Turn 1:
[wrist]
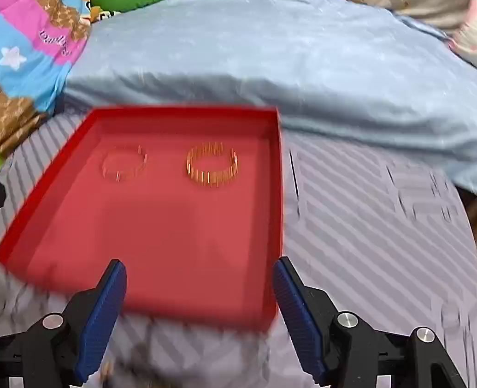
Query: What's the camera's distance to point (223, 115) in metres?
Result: 0.333 metres
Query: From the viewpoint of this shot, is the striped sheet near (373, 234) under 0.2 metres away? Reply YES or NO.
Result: NO
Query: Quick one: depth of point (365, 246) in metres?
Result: 0.253 metres
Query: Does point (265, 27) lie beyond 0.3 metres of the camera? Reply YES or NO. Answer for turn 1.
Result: YES
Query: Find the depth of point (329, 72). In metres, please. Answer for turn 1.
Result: 0.439 metres
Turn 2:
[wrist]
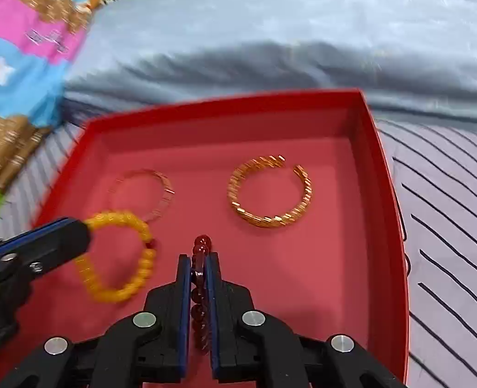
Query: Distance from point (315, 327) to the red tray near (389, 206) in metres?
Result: 0.077 metres
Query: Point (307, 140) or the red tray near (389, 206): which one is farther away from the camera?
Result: point (307, 140)
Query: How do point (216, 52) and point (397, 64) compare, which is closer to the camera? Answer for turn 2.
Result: point (397, 64)
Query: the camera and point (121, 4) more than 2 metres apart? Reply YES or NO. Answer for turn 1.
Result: NO
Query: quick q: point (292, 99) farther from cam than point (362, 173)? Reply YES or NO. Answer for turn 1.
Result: YES
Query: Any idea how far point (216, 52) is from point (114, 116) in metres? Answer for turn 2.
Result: 0.144 metres
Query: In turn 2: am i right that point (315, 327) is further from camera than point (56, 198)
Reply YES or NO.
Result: NO
